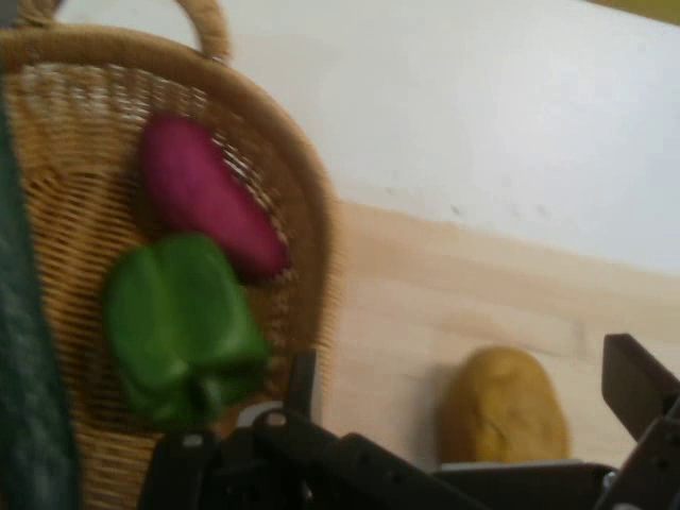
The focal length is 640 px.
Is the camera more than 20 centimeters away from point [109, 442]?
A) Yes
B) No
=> A)
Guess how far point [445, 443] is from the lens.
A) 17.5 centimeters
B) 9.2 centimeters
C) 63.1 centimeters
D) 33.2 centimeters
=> D)
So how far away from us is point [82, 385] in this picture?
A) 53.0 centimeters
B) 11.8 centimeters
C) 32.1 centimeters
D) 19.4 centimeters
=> C)
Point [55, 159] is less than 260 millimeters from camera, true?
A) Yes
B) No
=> B)
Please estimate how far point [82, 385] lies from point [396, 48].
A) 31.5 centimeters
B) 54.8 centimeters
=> A)
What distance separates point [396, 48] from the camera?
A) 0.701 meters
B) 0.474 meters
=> B)
